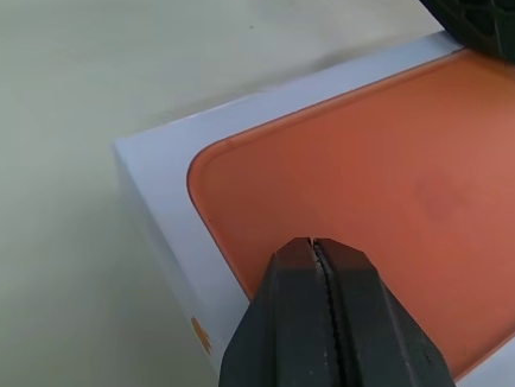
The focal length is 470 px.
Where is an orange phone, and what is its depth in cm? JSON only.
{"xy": [485, 181], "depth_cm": 12.3}
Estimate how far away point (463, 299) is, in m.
0.106
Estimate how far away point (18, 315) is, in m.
0.113
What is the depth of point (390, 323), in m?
0.068
